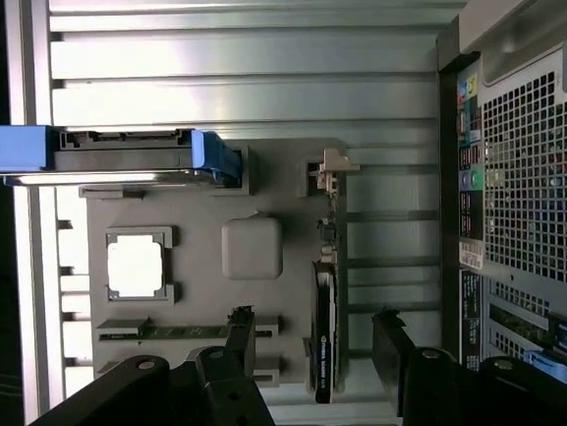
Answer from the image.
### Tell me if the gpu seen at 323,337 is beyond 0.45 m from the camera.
no

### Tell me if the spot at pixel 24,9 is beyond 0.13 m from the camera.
yes

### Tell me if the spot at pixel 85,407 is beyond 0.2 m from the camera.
no

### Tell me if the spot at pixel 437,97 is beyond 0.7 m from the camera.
no

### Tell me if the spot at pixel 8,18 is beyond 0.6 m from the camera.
no

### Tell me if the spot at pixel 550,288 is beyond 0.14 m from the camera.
yes

